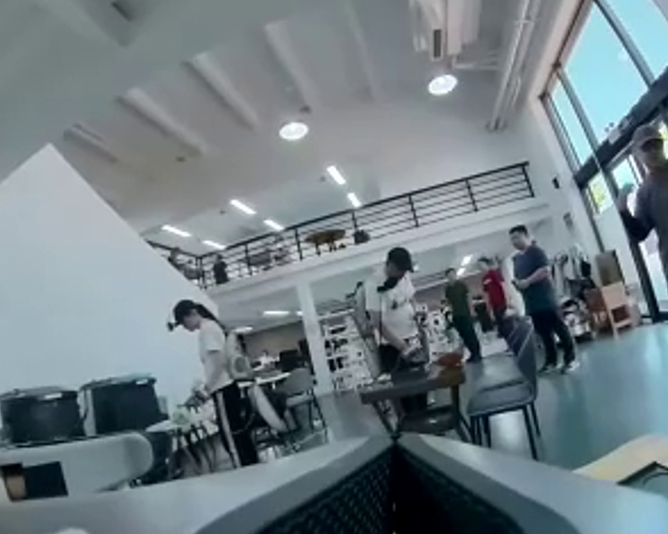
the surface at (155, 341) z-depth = 157.4 inches.
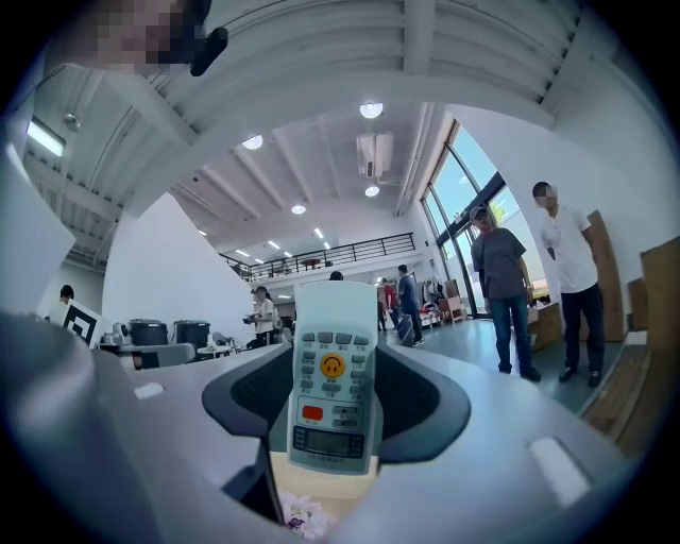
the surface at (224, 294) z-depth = 141.9 inches.
